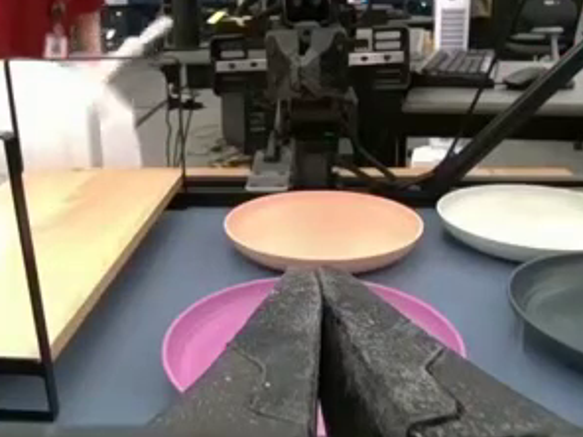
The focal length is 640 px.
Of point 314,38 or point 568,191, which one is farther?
point 568,191

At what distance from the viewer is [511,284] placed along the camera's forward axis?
0.502 m

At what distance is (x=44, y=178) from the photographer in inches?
28.10

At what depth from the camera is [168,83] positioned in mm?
1099

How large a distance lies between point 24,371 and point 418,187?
0.508 m

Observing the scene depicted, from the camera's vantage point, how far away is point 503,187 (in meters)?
0.743

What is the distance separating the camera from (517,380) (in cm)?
41.7

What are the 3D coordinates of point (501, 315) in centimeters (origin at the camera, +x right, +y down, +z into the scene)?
(16.0, 7.4, 50.0)

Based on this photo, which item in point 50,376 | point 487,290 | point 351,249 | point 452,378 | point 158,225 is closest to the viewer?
point 452,378

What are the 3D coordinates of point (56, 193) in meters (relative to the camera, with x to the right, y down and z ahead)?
(-0.248, -0.026, 0.659)

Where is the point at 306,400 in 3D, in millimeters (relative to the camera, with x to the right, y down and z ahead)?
(1, 18, 63)

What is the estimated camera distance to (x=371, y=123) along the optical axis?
1.059 m

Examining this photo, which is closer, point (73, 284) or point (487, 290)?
point (73, 284)

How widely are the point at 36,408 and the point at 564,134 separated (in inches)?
35.34

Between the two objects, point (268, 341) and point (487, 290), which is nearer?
point (268, 341)

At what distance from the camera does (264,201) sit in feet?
2.269

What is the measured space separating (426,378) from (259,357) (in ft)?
0.060

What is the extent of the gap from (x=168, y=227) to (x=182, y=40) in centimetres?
57.3

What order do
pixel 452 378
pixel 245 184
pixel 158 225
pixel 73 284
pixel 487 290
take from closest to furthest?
pixel 452 378 → pixel 73 284 → pixel 487 290 → pixel 158 225 → pixel 245 184

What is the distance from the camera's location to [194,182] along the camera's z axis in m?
0.804

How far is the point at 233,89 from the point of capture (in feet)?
2.019

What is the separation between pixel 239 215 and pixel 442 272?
0.212m

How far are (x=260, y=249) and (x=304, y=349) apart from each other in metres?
0.487
